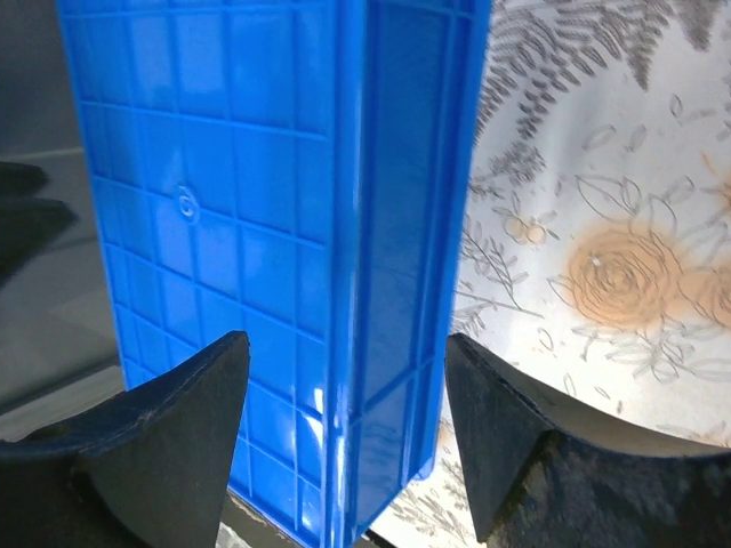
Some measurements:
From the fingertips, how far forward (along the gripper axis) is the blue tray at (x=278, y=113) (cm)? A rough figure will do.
8 centimetres
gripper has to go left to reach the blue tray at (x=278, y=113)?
yes
